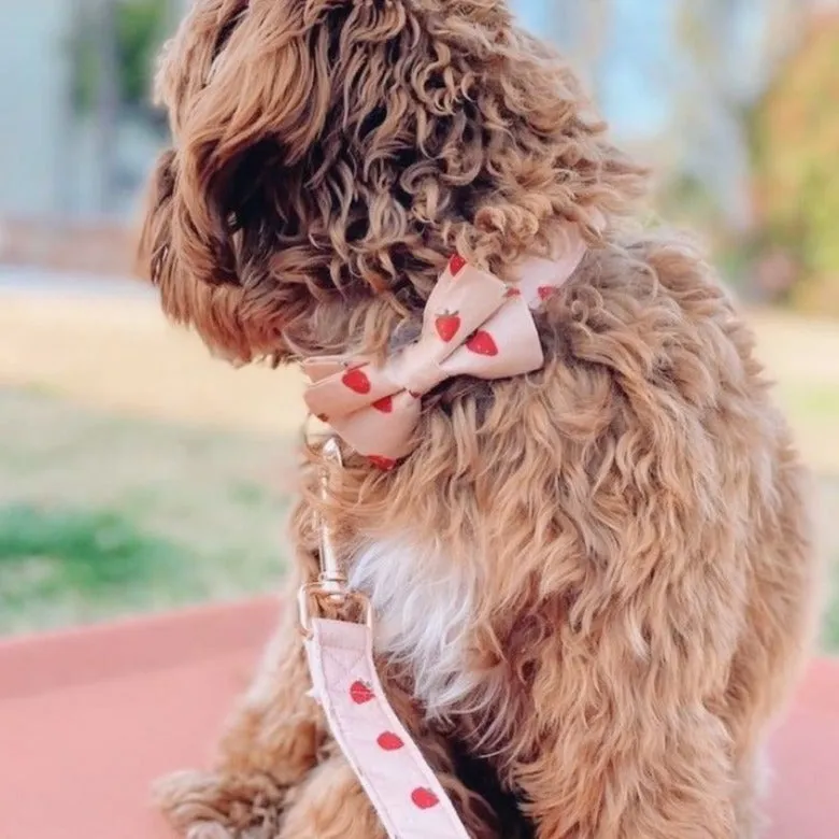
the strawberry print leash at pixel (367, 710) real width = 2.3 centimeters
physical length of the metal leash clip = 7.4 centimeters
depth of the metal leash clip = 71.9 centimeters
